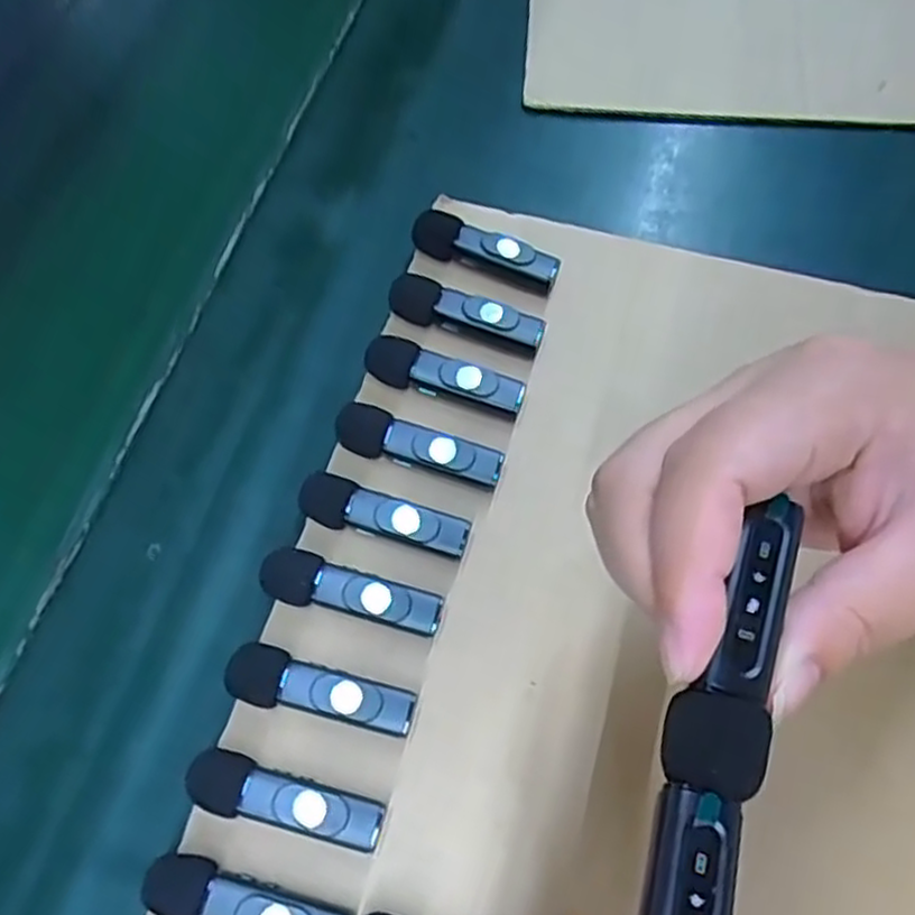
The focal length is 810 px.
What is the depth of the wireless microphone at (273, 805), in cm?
25.9
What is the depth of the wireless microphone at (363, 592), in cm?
28.7
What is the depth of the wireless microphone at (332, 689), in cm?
27.2
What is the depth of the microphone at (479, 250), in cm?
34.6
